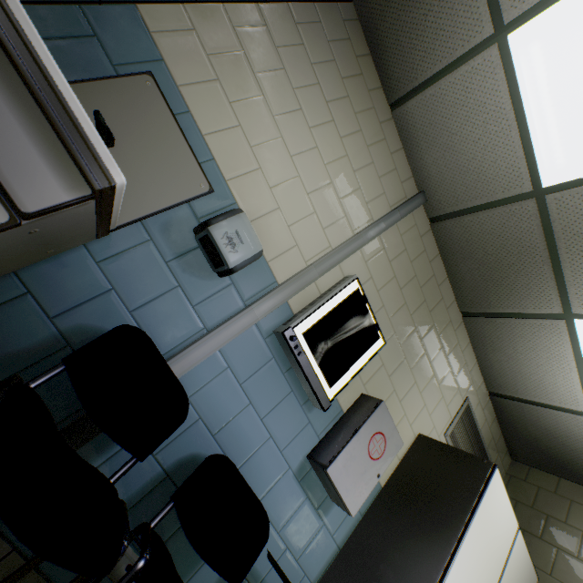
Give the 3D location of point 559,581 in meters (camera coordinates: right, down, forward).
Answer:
(2.22, 2.40, 2.42)

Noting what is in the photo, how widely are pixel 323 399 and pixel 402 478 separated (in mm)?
1007

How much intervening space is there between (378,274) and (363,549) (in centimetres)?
182

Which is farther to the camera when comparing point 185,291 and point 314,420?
point 314,420

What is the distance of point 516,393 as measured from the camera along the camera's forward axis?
2.91 m

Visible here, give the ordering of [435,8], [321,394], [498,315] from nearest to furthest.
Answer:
[321,394] < [435,8] < [498,315]

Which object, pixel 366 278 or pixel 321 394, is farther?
pixel 366 278

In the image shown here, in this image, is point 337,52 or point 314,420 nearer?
point 314,420

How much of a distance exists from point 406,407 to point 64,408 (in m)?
2.26

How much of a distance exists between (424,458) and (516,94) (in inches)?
101

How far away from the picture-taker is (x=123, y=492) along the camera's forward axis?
1276 mm

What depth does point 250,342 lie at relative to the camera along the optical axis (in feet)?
5.37

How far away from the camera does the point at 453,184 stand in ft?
7.72

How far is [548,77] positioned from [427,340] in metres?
1.92

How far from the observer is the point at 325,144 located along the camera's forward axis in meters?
2.01

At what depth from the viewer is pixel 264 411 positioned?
5.48ft

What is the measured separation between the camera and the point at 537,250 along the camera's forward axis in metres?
2.16

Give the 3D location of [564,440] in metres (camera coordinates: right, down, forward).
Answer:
(2.60, 1.42, 2.78)

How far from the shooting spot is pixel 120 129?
1.31 m

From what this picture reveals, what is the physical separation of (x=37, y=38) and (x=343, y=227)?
1697 mm

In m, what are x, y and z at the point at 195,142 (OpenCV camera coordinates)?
(-0.50, -0.77, 1.51)

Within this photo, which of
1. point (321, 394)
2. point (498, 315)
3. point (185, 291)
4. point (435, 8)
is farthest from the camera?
point (498, 315)

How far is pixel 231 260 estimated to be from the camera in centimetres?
136
